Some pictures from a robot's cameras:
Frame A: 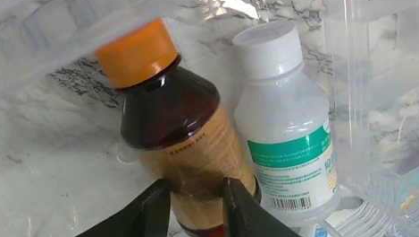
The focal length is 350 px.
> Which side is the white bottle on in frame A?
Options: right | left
right
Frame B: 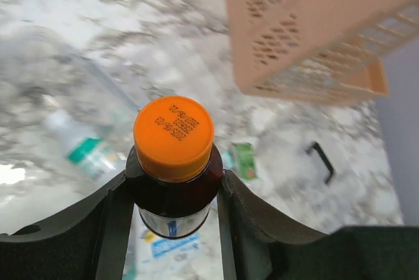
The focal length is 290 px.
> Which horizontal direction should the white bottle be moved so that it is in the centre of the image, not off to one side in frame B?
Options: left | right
right
